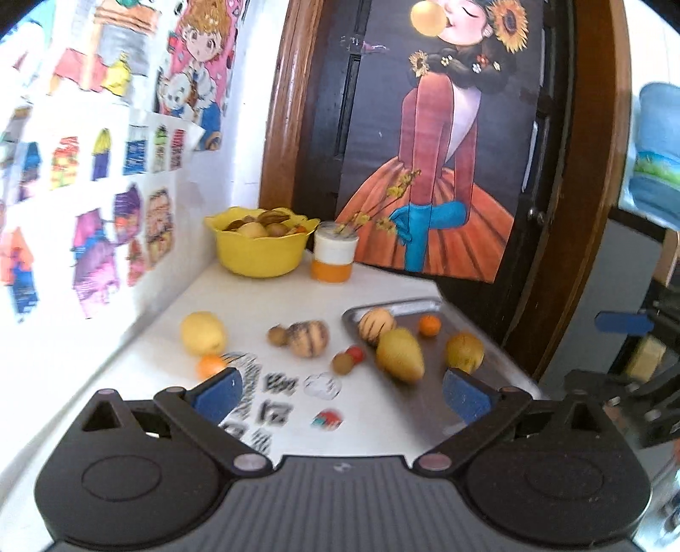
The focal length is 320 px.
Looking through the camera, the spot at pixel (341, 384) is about 359 millimeters away.
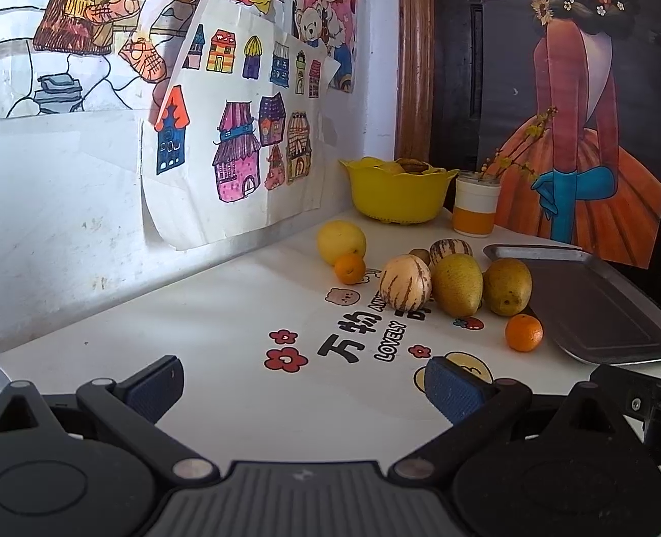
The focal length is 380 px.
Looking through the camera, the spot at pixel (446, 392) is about 118 millimeters away.
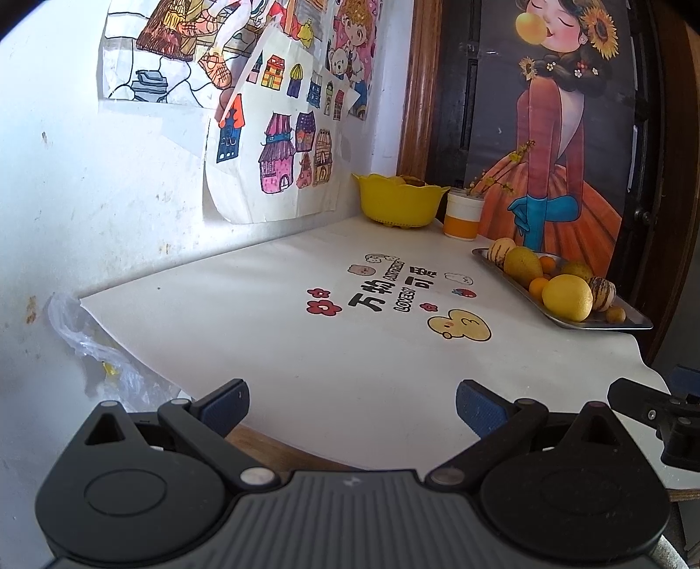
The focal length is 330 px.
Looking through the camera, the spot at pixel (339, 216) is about 652 millimeters away.
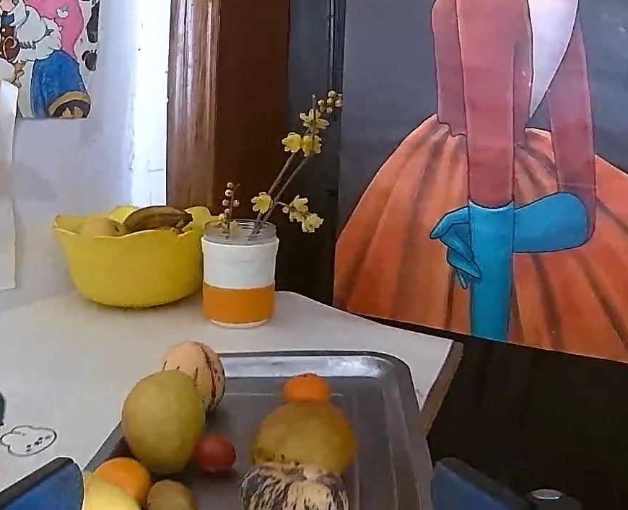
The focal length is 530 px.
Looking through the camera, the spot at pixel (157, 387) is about 310 millimeters away.
